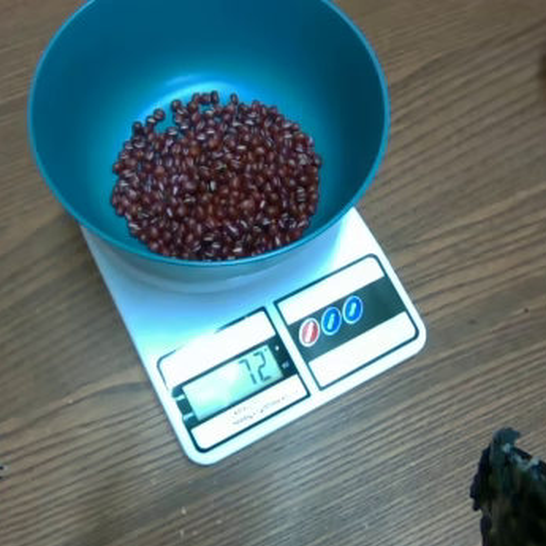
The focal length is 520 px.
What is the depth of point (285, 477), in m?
0.28
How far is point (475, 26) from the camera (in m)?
0.39
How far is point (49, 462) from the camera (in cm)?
28.2
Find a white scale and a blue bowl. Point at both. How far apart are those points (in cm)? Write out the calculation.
White scale: pixel (261, 356), depth ~ 28.6 cm
Blue bowl: pixel (208, 136), depth ~ 29.8 cm
Offset across the image ~ 12.9 cm
Depth offset = 29.8 - 28.6 = 1.2 cm
Total distance = sqrt(offset across the image**2 + depth offset**2) = sqrt(12.9**2 + 1.2**2) = 13.0 cm
